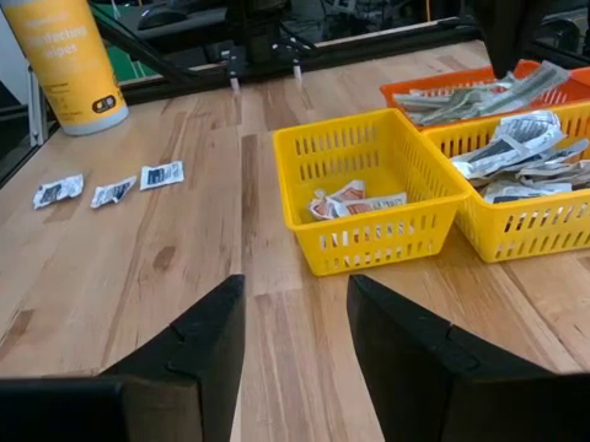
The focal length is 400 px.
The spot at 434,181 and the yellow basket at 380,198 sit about 6 cm from each other.
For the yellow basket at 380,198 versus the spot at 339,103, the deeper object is the spot at 339,103.
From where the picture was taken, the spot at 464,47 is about 67 cm away.
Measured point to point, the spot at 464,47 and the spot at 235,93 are 38 cm apart.
